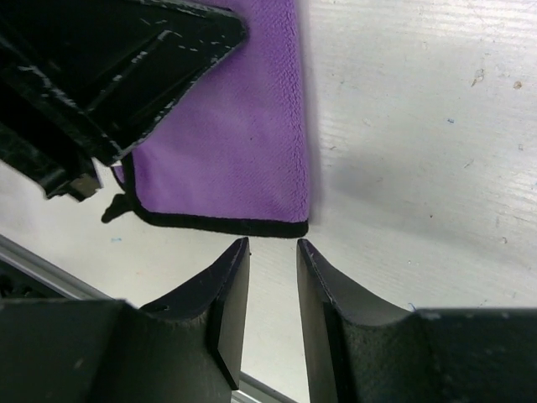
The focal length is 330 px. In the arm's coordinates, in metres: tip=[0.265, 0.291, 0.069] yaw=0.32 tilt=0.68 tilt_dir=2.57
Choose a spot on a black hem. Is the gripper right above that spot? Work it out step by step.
Black hem: at (273, 228)
Where the gripper would land: (311, 210)
Offset right in the picture ≈ -0.023 m
Offset up in the picture ≈ -0.015 m
Picture right, in the arm's axes = (cos(yaw), sin(yaw)) = (cos(0.32), sin(0.32)) = (0.949, 0.315)
Picture up, in the arm's axes = (-sin(yaw), cos(yaw)) = (-0.315, 0.949)
Move = offset right × picture right + offset up × picture up = -0.023 × (0.949, 0.315) + (-0.015) × (-0.315, 0.949) = (-0.017, -0.021) m
Target = tip + move = (0.265, 0.291) + (-0.017, -0.021) = (0.248, 0.270) m
Length of the move = √((-0.017)² + (-0.021)²) = 0.027 m
Lined up (within 0.02 m)? 0.027 ≥ 0.02, so no
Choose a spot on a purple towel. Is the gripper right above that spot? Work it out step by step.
Purple towel: at (222, 165)
Where the gripper would land: (311, 210)
Offset right in the picture ≈ -0.056 m
Offset up in the picture ≈ 0.021 m
Picture right, in the arm's axes = (cos(yaw), sin(yaw)) = (cos(0.32), sin(0.32)) = (0.949, 0.315)
Picture up, in the arm's axes = (-sin(yaw), cos(yaw)) = (-0.315, 0.949)
Move = offset right × picture right + offset up × picture up = -0.056 × (0.949, 0.315) + 0.021 × (-0.315, 0.949) = (-0.060, 0.002) m
Target = tip + move = (0.265, 0.291) + (-0.060, 0.002) = (0.205, 0.293) m
Length of the move = √((-0.060)² + 0.002²) = 0.060 m
Lined up (within 0.02 m)? 0.060 ≥ 0.02, so no
